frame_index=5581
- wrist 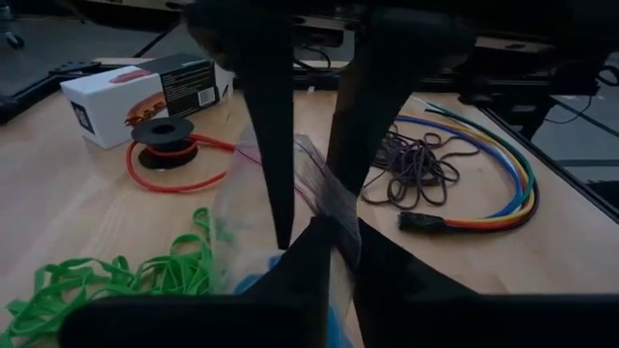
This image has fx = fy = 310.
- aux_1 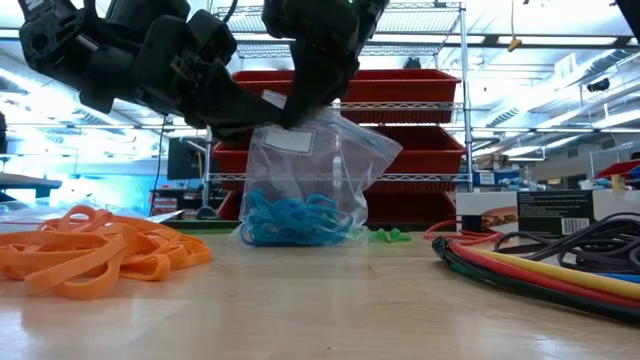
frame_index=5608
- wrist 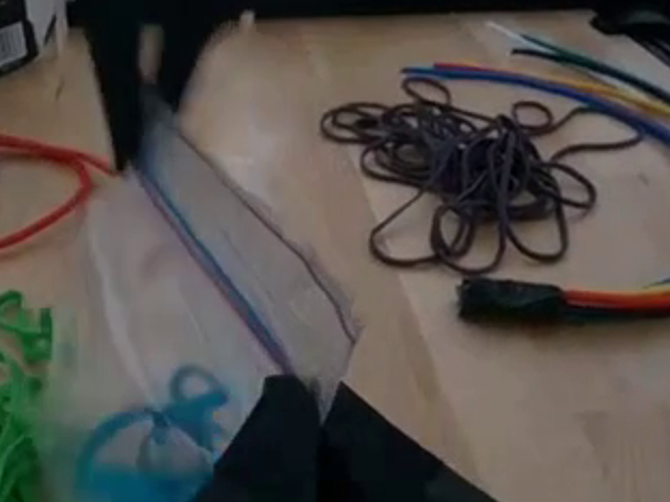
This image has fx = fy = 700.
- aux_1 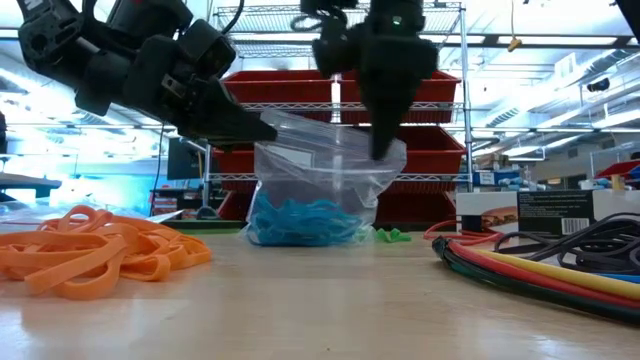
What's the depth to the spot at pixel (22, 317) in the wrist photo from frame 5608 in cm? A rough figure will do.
27
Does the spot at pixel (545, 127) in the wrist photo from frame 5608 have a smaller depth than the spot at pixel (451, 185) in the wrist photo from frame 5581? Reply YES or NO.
NO
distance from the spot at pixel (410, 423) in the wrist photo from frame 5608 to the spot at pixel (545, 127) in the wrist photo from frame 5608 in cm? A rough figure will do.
24
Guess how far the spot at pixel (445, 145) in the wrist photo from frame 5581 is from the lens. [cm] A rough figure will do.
43
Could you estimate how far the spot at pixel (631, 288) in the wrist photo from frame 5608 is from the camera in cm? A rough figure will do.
32
